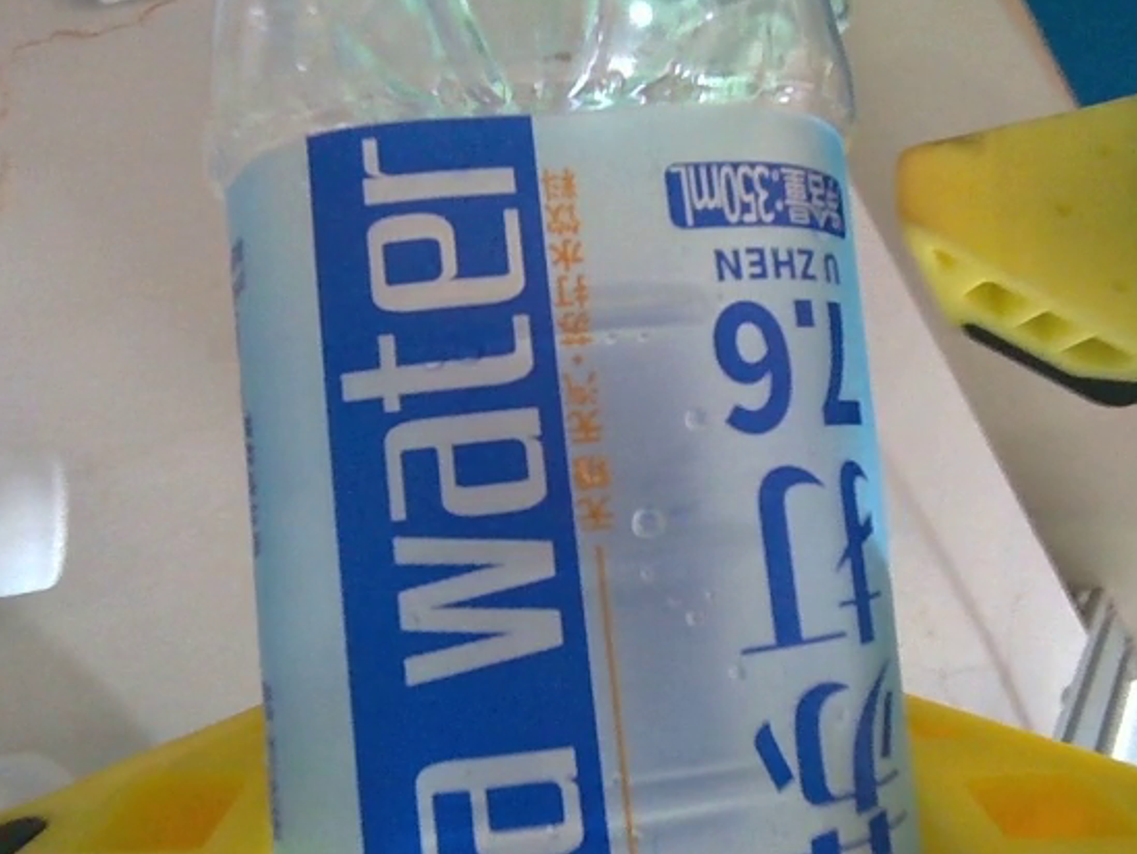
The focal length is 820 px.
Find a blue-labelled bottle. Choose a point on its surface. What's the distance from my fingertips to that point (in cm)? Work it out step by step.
Where the fingertips would meet: pixel (619, 729), depth ~ 9.4 cm
Blue-labelled bottle: pixel (578, 618), depth ~ 5.3 cm
Ahead = object depth - fingertip depth = 5.3 - 9.4 = -4.1 cm
Right of the fingertips ~ -0.3 cm
Down from the fingertips ~ -2.2 cm
Distance = sqrt(ahead**2 + right**2 + down**2) = sqrt((-4.1)**2 + (-0.3)**2 + (-2.2)**2) = 4.7 cm
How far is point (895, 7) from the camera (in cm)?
56.4
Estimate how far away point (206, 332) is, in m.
0.24
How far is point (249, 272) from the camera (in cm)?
5.9
